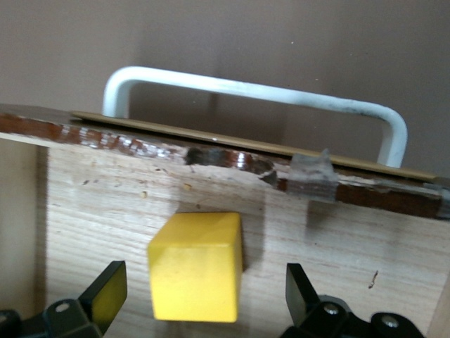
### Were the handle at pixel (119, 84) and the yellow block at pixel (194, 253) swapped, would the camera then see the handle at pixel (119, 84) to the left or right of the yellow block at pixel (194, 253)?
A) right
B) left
A

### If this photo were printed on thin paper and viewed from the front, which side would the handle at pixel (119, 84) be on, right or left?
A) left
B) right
A

